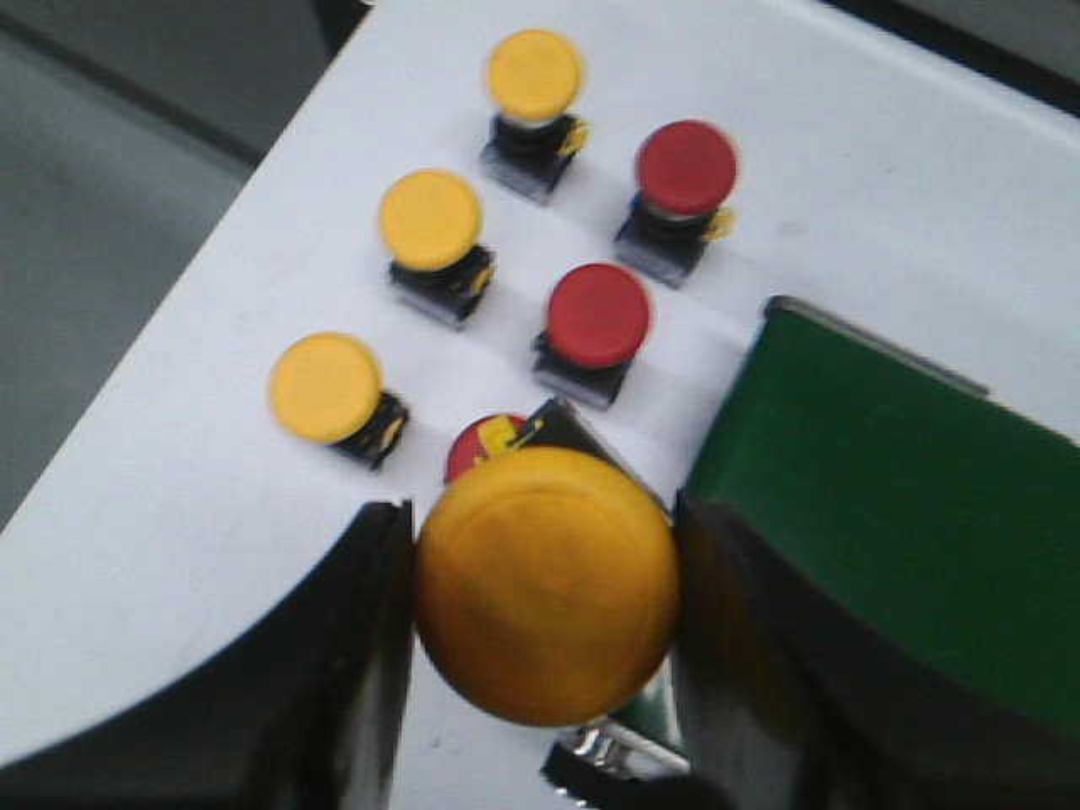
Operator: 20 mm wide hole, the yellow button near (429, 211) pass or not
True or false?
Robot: false
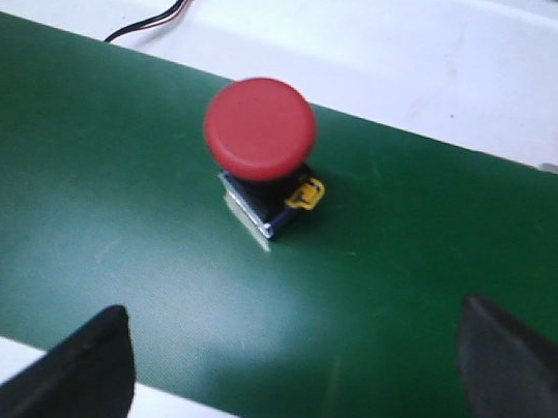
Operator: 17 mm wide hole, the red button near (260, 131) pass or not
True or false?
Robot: false
